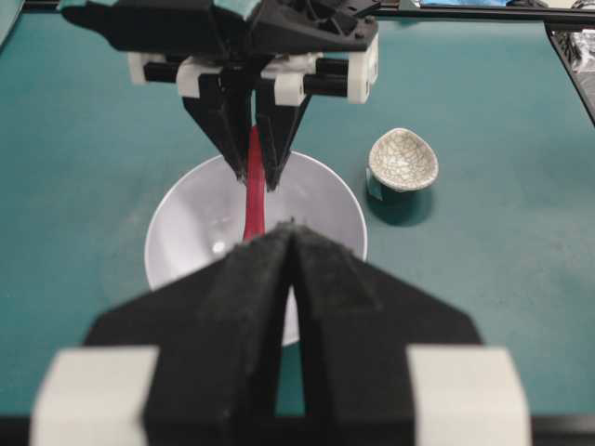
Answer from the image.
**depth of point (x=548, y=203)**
about 49.6 cm

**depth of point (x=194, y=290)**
about 7.3 cm

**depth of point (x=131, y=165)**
about 51.1 cm

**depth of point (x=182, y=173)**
about 50.4 cm

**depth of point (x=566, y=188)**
about 50.9 cm

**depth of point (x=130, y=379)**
about 5.4 cm

